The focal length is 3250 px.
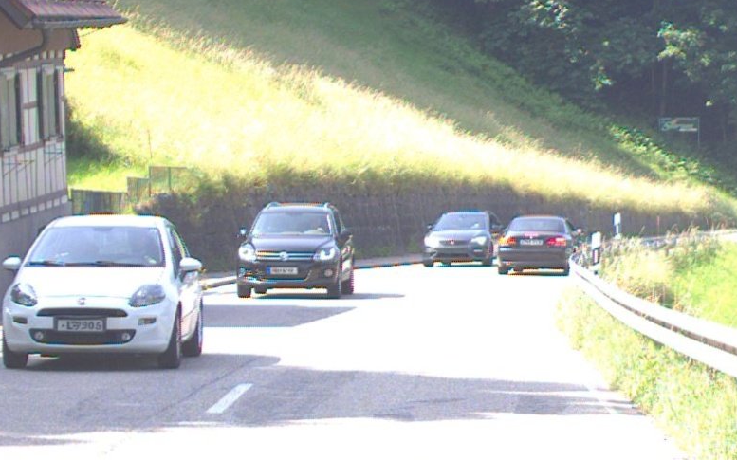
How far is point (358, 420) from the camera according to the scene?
78.1ft

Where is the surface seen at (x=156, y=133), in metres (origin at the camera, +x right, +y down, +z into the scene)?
(-4.82, -2.19, 74.50)

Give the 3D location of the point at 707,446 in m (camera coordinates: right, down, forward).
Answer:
(2.24, 1.42, 21.42)

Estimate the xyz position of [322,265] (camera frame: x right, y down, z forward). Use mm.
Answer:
(-793, 603, 56452)

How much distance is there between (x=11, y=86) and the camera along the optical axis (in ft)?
143

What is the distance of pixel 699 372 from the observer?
24923mm

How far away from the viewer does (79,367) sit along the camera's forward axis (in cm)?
3082

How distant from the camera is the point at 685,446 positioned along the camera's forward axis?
21467mm

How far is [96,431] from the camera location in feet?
74.2

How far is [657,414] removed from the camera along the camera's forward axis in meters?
24.7

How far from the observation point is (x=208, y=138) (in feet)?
250

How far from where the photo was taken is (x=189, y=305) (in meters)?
31.5
